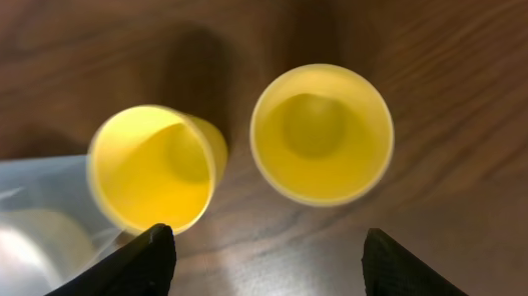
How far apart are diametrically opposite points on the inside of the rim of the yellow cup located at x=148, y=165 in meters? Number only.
0.068
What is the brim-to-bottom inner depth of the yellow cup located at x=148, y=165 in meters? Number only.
0.083
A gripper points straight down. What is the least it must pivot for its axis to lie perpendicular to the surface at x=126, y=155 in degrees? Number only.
87
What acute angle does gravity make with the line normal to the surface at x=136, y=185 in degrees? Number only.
84
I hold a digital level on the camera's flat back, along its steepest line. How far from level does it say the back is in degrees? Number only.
9
